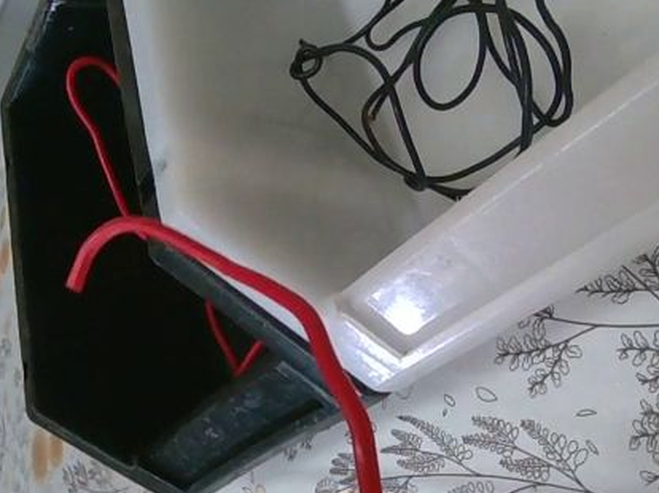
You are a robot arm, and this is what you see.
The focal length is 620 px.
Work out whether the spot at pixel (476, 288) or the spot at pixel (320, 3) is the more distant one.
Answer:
spot at pixel (320, 3)
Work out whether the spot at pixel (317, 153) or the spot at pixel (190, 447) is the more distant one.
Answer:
spot at pixel (190, 447)
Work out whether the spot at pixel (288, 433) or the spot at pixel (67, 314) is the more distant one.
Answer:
spot at pixel (67, 314)
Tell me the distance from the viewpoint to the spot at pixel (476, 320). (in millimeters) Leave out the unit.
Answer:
124
